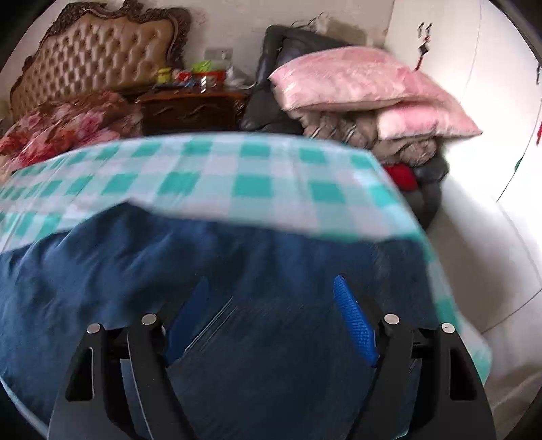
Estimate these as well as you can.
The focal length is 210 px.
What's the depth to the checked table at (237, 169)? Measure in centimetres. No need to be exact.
The depth is 32 cm.
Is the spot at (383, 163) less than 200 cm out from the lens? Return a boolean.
true
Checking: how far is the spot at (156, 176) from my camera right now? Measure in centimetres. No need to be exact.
29 cm, roughly.
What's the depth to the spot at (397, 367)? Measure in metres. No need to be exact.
About 0.04 m from the camera.
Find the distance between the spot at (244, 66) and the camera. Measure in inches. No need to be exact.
Looks like 41 in.
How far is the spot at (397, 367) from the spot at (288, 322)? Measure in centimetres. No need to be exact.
~11 cm
